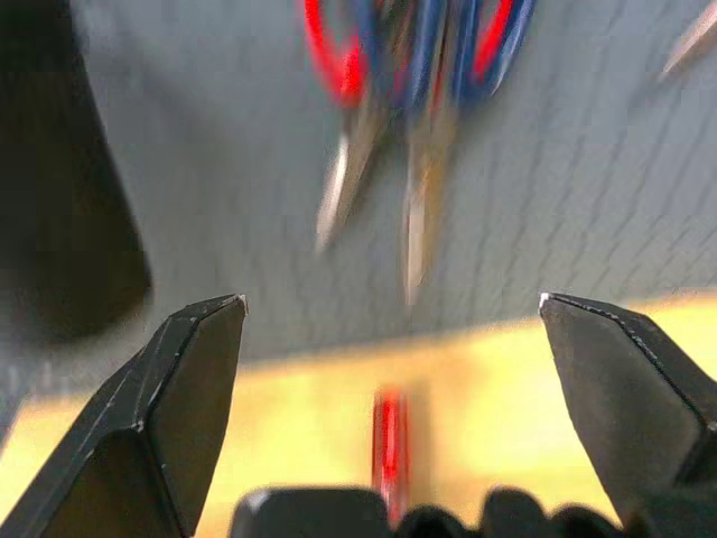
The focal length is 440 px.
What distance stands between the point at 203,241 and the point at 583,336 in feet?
0.70

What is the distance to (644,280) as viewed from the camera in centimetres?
32.5

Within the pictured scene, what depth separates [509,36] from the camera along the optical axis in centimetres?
18.6

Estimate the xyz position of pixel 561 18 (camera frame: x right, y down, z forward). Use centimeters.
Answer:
(8.7, -10.8, 18.6)

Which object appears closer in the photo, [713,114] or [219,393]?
[219,393]

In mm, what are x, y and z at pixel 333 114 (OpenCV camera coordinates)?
(-12, -72, 204)

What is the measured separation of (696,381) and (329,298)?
245mm

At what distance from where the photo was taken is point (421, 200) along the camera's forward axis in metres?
0.25

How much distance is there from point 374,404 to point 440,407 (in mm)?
47

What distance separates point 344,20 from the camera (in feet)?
0.57

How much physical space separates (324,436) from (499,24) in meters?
0.26

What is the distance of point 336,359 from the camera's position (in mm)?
344

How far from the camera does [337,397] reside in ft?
1.06

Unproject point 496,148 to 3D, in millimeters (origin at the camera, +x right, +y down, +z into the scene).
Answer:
(72, -64, 229)

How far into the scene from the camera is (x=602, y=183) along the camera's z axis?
0.832 ft

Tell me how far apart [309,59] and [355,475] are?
0.797 ft

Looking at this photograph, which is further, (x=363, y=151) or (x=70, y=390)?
(x=70, y=390)

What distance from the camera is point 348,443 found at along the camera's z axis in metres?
0.30

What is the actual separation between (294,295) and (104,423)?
0.23 meters

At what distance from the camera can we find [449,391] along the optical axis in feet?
1.04

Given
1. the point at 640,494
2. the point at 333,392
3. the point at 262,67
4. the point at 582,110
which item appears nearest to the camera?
the point at 640,494

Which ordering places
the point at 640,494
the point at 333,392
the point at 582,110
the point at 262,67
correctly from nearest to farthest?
the point at 640,494 → the point at 262,67 → the point at 582,110 → the point at 333,392

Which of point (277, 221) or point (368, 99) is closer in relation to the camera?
point (368, 99)
